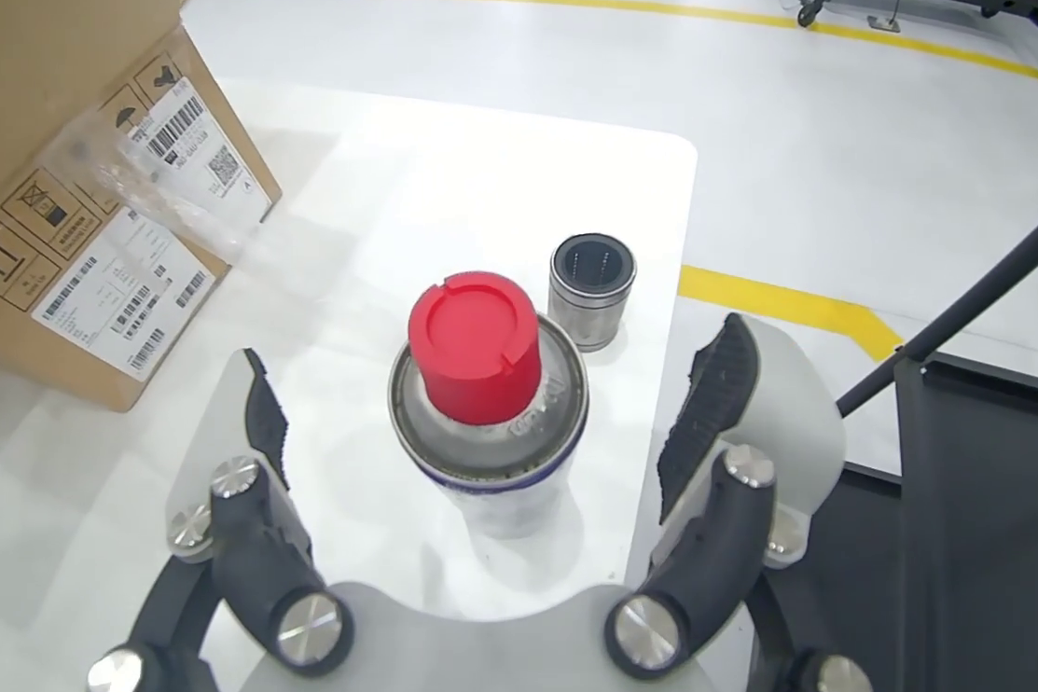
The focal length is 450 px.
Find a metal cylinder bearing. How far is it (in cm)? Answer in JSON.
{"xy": [591, 289], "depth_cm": 26.5}
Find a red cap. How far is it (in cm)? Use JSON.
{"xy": [486, 402], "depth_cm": 11.4}
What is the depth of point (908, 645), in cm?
38.4
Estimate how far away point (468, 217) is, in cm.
39.9
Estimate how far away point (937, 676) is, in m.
0.357
